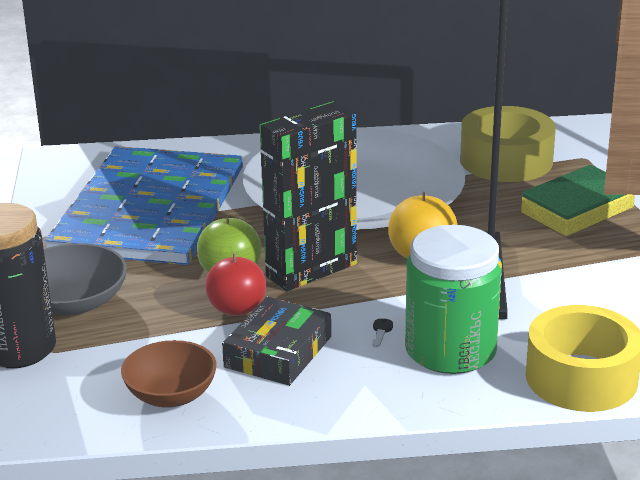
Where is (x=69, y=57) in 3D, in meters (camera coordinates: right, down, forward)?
(-0.357, -0.260, 1.924)

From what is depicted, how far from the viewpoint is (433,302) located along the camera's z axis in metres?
1.228

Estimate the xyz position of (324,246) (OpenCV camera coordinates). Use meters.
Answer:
(0.005, 0.007, 1.402)

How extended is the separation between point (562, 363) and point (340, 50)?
0.874m

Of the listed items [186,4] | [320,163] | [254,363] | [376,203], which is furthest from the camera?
[186,4]

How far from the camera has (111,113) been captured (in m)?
1.973

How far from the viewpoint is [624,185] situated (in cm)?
133.6

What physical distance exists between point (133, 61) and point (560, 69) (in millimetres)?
629

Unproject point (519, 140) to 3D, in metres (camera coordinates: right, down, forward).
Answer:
(0.234, -0.117, 1.588)

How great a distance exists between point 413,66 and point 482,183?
1.417 feet

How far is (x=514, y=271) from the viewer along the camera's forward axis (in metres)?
1.425

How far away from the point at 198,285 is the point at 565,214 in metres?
0.407

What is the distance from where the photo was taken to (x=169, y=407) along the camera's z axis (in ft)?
4.034

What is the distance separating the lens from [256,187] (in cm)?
156.3

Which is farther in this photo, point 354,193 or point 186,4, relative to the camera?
point 186,4

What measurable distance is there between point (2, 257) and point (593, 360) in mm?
537

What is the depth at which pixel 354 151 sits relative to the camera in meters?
1.373

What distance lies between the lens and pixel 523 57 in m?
1.995

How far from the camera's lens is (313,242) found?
4.562 feet

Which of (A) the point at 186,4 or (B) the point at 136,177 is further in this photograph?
(A) the point at 186,4

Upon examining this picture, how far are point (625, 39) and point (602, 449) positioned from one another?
104.2 centimetres

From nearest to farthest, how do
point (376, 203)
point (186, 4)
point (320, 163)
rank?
point (320, 163), point (376, 203), point (186, 4)
